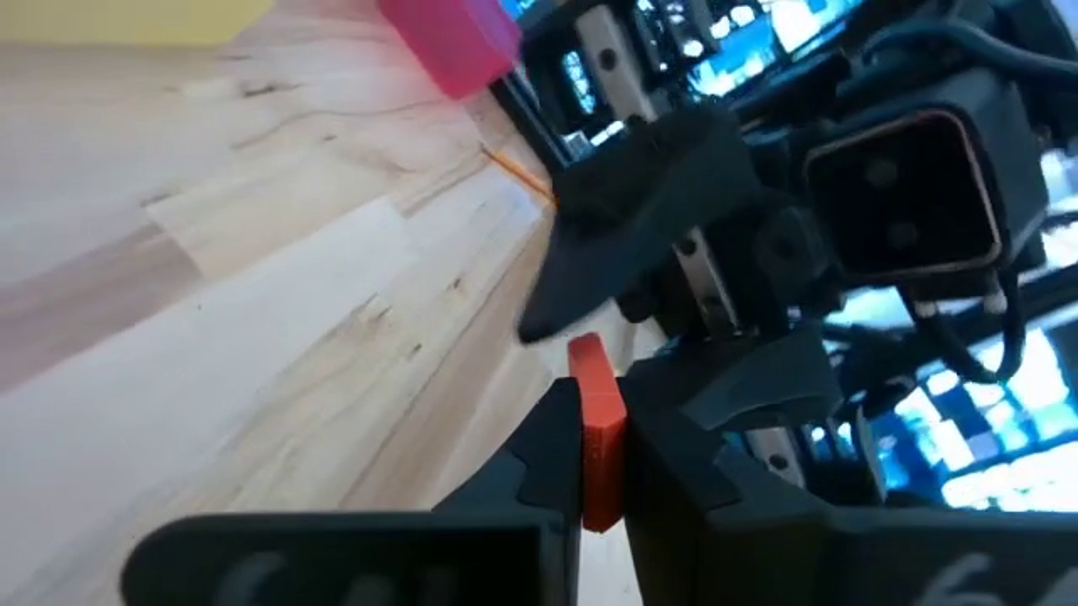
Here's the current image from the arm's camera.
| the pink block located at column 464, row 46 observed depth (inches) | 19.2 |
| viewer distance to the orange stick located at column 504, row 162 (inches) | 21.4 |
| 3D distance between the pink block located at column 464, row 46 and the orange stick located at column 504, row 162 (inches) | 4.4 |
